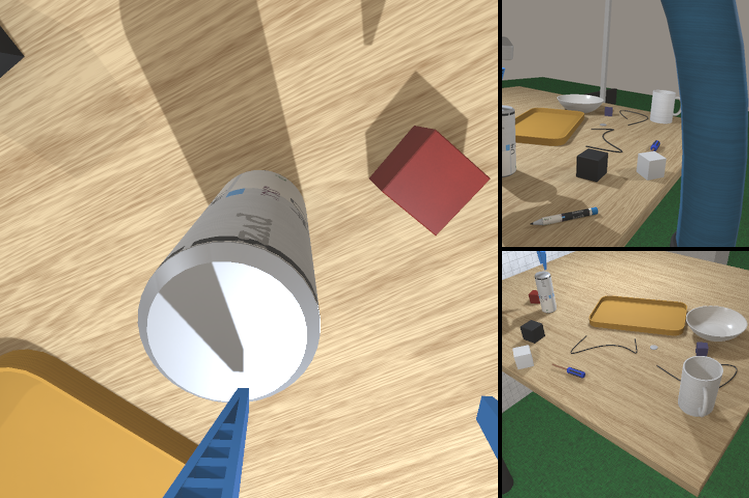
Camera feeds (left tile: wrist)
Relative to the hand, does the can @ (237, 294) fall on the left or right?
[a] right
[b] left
b

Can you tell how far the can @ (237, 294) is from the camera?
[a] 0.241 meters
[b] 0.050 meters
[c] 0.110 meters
c

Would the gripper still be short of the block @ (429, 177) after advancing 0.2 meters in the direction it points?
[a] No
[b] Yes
a

